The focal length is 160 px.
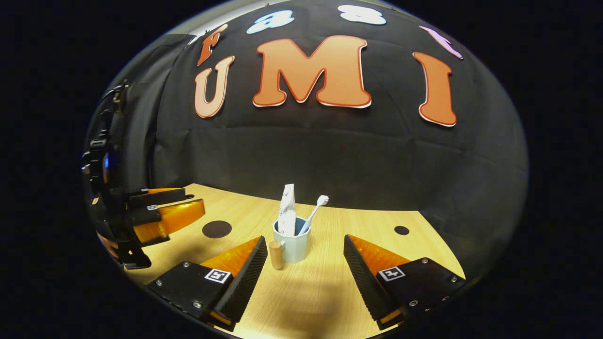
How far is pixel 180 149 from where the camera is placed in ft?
2.07

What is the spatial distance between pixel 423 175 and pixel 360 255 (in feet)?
1.56

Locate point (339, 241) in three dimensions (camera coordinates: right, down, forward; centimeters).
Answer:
(9.8, 20.6, 35.9)

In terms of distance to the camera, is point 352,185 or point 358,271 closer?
point 358,271

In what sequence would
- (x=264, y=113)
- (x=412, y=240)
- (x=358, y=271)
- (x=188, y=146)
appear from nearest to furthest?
(x=358, y=271) < (x=412, y=240) < (x=264, y=113) < (x=188, y=146)

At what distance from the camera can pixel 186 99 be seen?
52.9 cm

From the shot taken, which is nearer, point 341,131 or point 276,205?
point 341,131

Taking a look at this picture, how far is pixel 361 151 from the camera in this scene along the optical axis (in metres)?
0.43

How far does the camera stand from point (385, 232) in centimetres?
38.1

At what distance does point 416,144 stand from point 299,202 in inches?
18.75

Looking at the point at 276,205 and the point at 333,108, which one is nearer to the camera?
the point at 333,108

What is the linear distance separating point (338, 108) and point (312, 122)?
0.303ft

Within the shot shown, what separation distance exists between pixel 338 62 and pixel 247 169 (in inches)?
21.11

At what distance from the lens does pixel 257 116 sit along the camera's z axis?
46.8 centimetres

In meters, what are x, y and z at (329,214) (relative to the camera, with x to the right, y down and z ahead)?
(0.090, 0.161, 0.495)

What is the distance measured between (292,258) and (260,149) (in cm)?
40.7

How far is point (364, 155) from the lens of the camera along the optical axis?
43.2cm

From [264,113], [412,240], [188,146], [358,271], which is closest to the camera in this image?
[358,271]

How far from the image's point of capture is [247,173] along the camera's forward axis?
1.867 feet

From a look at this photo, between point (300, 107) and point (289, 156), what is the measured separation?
7.41 inches

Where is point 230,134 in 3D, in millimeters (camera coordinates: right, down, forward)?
(-280, -171, 520)

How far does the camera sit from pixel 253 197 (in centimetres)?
60.5

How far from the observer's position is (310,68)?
0.36m
